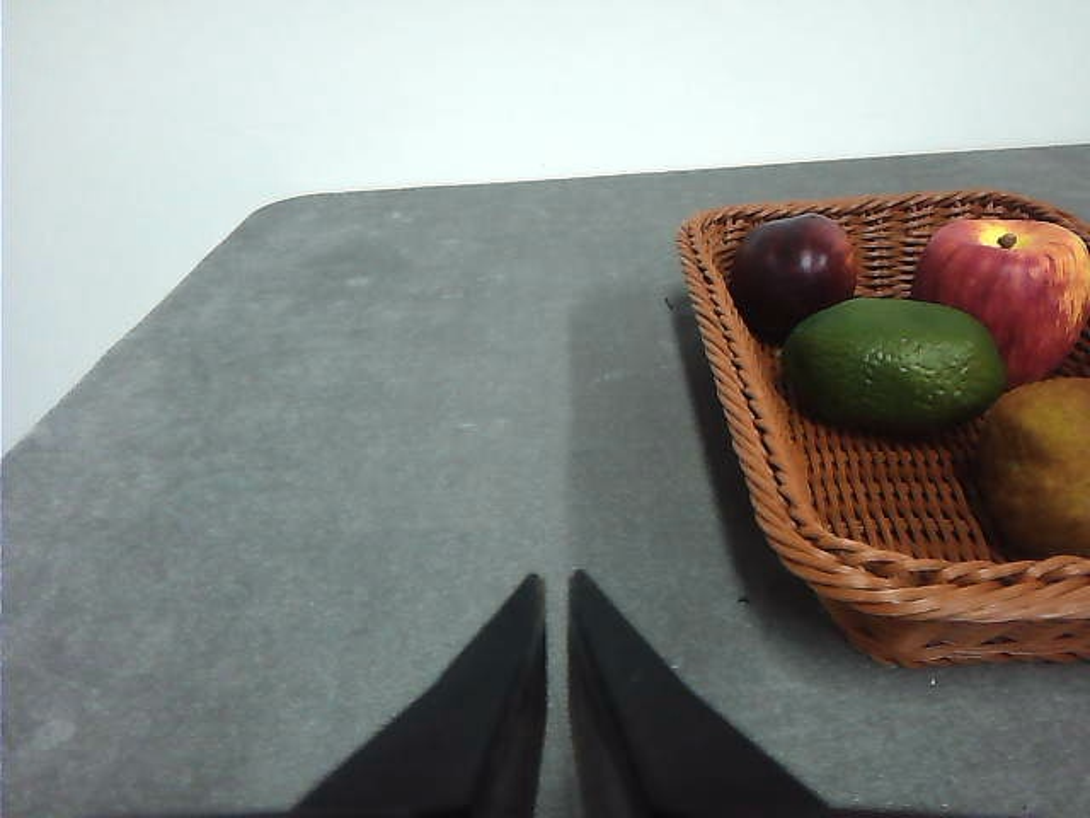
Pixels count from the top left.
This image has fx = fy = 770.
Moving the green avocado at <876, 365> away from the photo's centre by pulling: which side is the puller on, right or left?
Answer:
right
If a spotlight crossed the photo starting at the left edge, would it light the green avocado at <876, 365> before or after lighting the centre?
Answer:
after
